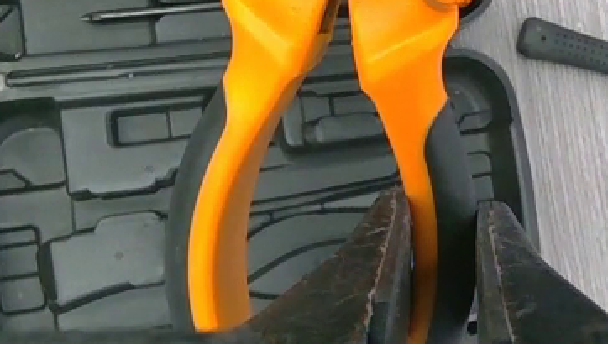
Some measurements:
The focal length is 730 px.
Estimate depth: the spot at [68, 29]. 35.7 centimeters
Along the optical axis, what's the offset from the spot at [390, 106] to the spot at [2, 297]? 22.5 centimeters
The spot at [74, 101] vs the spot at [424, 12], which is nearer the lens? the spot at [424, 12]
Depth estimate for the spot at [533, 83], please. 38.8 centimeters
